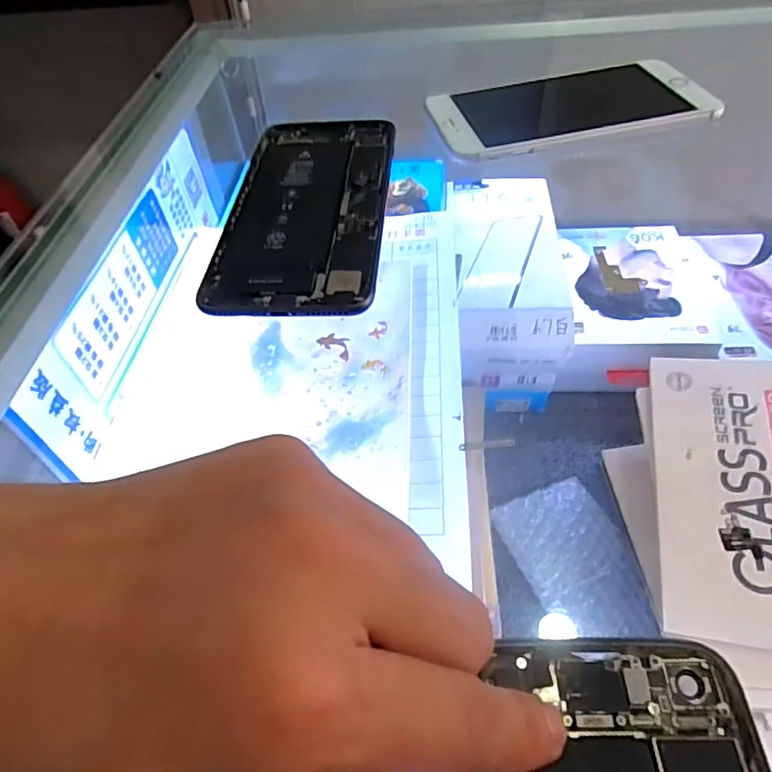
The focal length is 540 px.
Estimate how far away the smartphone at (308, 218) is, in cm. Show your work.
Edges: (200, 283), (376, 283)
True span across the line of sight ~ 8.9 cm
Span in the image = 376 - 200 = 176 px
Distance from the camera = focal length * true span / span in the image = 540 * 8.9 / 176 = 27.3 cm
